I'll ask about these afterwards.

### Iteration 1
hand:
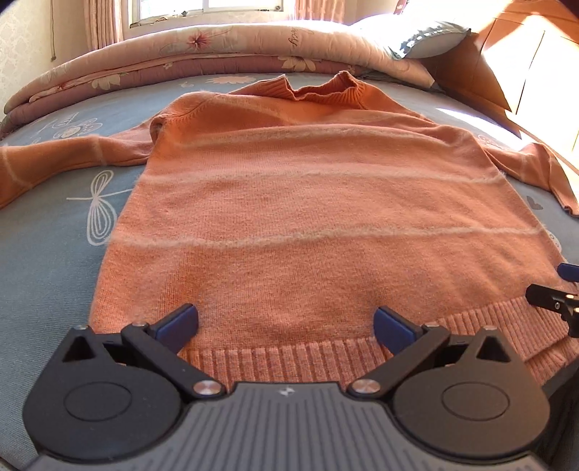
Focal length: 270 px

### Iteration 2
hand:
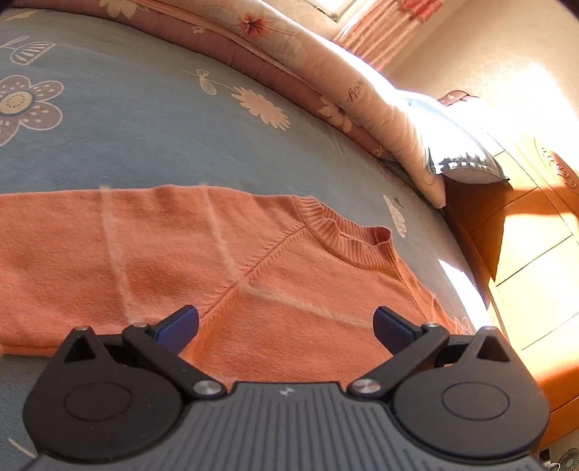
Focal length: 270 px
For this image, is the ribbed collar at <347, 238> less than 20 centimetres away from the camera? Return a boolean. false
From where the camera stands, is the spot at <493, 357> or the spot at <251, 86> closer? the spot at <493, 357>
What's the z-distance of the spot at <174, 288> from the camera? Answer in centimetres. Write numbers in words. nineteen centimetres
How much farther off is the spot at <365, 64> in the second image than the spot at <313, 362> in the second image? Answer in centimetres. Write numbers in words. fifty-six centimetres
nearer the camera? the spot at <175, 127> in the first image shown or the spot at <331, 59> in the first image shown the spot at <175, 127> in the first image shown
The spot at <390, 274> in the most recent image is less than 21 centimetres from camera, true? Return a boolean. false
